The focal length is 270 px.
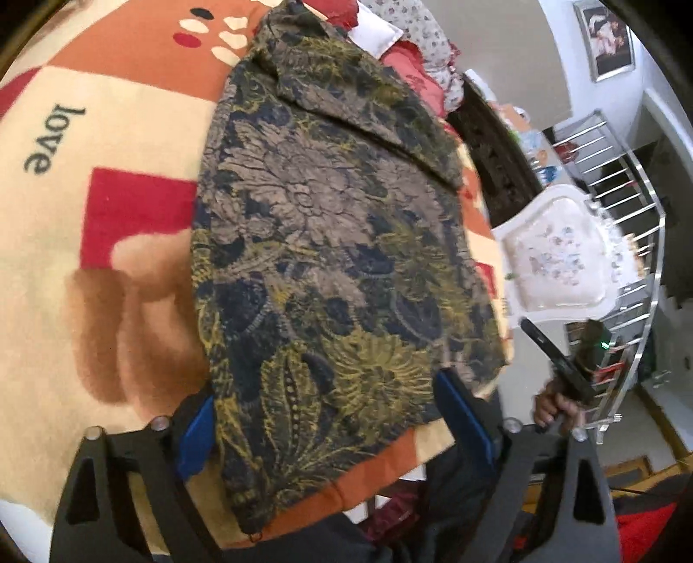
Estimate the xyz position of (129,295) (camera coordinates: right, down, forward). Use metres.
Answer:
(-0.085, 0.000, 0.086)

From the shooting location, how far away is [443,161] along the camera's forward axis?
40.7 centimetres

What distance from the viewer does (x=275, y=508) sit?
88 mm

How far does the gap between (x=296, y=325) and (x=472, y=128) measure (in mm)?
1560

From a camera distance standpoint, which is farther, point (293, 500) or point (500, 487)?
point (293, 500)

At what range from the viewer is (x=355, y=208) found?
0.220 metres

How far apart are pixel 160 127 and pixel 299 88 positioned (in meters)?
0.165

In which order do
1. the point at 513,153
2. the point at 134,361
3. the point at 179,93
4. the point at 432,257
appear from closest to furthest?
the point at 134,361 < the point at 179,93 < the point at 432,257 < the point at 513,153

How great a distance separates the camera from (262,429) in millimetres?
104

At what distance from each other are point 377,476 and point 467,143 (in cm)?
154.3

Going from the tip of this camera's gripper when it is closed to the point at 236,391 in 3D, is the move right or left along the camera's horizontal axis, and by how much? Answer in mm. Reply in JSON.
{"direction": "left", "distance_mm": 41}

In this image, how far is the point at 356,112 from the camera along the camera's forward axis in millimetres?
281

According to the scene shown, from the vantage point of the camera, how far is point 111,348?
74 millimetres

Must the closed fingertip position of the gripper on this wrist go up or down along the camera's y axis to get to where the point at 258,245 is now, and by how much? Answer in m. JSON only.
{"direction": "up", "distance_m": 0.063}

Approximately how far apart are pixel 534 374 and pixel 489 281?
97.6 cm

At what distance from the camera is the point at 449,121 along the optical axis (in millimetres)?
1201

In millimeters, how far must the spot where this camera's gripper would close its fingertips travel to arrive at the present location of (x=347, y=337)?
40

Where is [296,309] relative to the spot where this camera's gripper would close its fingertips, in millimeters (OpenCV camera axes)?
(-22, -27, 17)

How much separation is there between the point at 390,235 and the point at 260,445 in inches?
8.13

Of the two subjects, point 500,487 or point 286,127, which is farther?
point 286,127

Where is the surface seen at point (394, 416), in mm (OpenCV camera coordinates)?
(40, 82, 163)

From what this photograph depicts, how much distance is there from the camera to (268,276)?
5.58 inches

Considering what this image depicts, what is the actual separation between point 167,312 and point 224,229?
54 millimetres

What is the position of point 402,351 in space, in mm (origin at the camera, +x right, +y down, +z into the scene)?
(51, 43, 195)

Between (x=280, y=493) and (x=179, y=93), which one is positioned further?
(x=179, y=93)

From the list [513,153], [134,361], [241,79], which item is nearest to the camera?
[134,361]

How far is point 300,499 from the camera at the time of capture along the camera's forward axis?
9.8 cm
